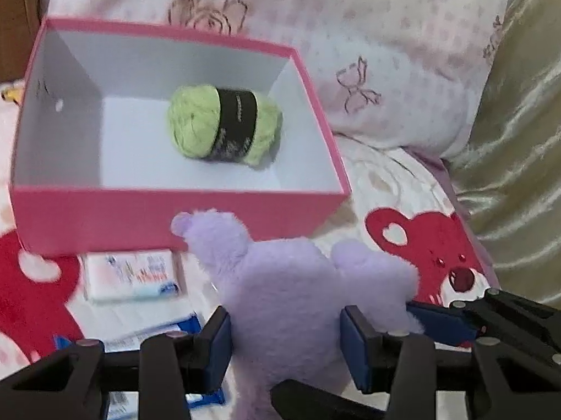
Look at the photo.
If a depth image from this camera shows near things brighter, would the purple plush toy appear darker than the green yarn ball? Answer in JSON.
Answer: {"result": "no"}
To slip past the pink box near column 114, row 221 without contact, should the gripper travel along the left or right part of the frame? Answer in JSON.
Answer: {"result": "right"}
